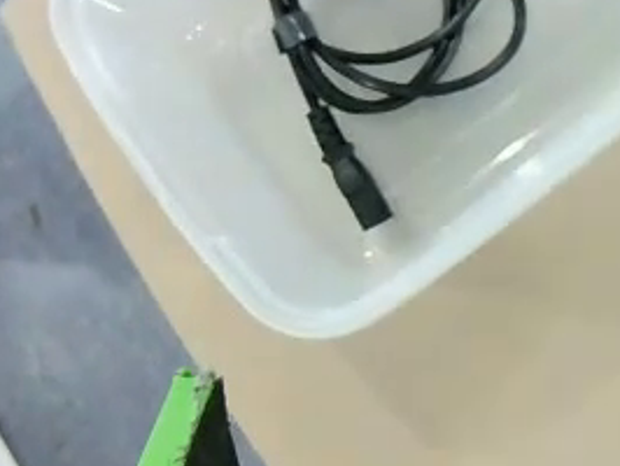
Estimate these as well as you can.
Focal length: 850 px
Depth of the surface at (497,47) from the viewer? About 40.5 cm.
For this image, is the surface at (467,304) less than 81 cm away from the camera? Yes.
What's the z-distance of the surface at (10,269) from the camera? About 152.6 cm.
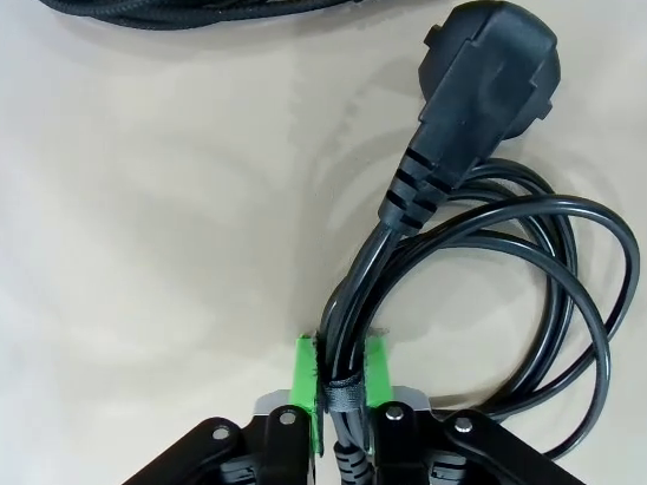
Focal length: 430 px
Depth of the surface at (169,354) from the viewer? About 15.5 cm.
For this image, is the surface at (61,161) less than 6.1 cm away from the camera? No.
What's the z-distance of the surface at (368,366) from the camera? About 12.9 cm.
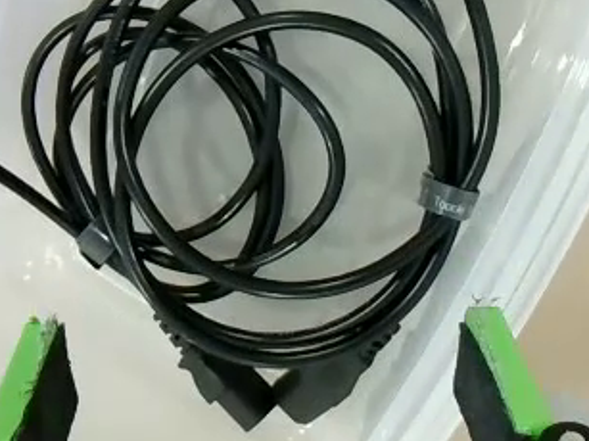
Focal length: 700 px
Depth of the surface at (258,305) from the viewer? About 30.2 cm.
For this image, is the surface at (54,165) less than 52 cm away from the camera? Yes.
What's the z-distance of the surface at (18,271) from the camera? About 30.8 cm.
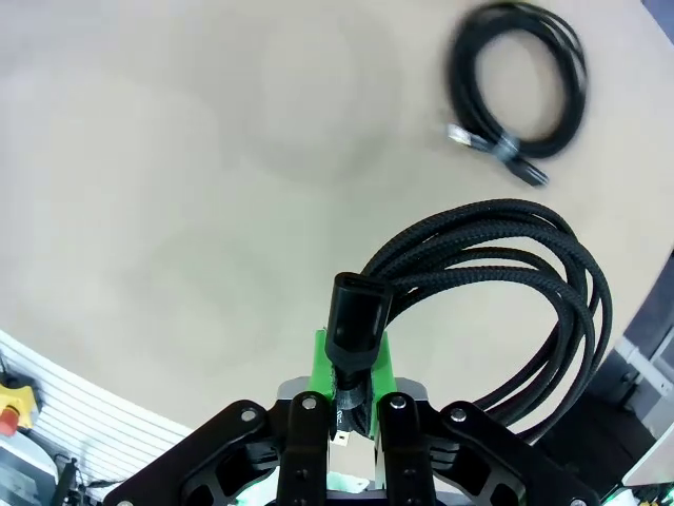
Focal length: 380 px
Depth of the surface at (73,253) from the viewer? About 26.3 cm.
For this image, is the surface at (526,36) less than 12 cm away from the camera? No.
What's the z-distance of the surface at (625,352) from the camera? About 106.7 cm.
